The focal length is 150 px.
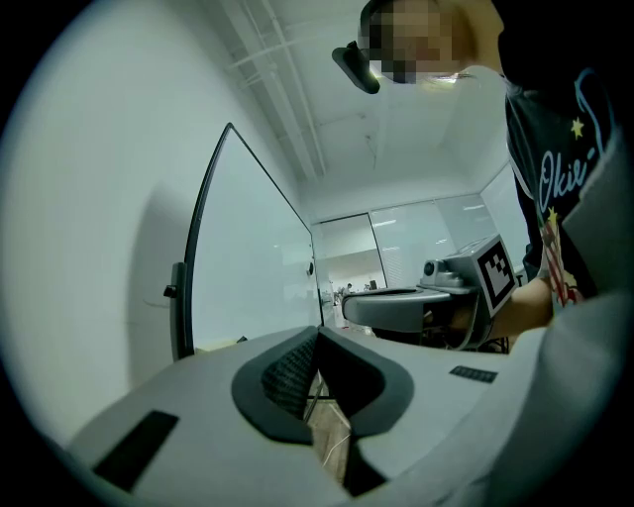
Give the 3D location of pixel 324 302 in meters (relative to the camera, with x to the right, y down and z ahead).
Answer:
(0.084, 0.522, 1.532)

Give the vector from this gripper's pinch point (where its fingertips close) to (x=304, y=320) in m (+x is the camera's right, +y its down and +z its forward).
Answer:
(-0.084, 0.376, 0.794)

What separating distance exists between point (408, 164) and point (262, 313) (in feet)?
12.099

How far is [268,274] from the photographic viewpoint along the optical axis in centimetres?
60.2

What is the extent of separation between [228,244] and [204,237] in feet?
0.290

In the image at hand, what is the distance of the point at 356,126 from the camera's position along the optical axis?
2.135 meters

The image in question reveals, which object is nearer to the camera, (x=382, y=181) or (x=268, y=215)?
(x=268, y=215)

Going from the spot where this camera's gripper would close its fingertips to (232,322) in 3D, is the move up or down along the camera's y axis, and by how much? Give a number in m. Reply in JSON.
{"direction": "down", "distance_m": 0.131}

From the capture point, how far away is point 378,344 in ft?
0.231

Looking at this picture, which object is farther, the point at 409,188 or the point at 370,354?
the point at 409,188

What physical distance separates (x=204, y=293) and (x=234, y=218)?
25.7 cm

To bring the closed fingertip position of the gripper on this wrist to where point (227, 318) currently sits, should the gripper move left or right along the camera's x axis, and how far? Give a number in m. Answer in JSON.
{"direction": "left", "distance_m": 0.238}

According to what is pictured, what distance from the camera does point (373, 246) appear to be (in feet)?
8.169

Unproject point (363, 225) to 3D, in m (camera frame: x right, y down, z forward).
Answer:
(0.850, -0.515, 2.632)

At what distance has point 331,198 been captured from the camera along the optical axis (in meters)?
2.876

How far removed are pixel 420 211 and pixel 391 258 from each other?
3.572 ft

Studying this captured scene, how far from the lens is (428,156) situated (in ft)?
8.306

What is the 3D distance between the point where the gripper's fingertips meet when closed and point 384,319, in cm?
5.9

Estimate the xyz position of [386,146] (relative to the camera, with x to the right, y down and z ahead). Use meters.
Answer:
(1.442, -2.208, 2.504)

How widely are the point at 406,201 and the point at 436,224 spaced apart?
2.235 feet

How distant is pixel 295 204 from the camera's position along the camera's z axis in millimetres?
2636

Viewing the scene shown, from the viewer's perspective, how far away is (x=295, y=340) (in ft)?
0.269

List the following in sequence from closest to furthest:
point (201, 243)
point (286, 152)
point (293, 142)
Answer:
point (201, 243) < point (293, 142) < point (286, 152)

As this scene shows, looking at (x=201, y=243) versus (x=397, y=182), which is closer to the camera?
(x=201, y=243)

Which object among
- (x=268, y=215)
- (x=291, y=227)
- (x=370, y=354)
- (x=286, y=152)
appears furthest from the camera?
(x=286, y=152)

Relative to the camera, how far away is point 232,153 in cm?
44.4

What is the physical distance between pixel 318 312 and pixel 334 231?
1799 millimetres
